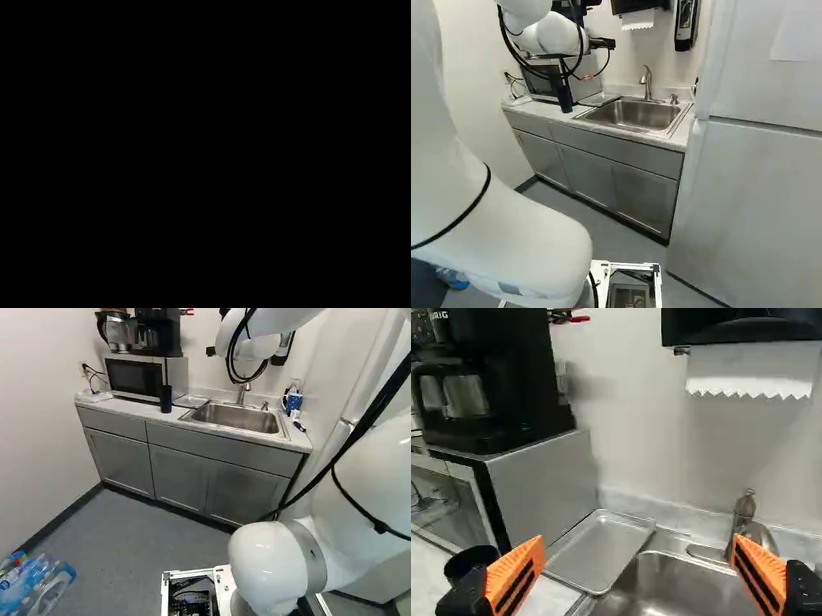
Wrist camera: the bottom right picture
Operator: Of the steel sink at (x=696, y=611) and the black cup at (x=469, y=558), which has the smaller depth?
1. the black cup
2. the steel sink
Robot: 1
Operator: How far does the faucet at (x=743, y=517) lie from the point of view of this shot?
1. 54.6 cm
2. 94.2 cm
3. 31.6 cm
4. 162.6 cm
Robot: 1
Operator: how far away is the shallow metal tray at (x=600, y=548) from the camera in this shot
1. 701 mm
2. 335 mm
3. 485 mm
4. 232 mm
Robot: 1
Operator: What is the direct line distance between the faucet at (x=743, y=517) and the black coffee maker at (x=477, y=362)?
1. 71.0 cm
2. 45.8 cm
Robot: 1
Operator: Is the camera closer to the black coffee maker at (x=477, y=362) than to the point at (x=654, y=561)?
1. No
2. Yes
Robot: 2
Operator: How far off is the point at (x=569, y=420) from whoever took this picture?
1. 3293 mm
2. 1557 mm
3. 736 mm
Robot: 3
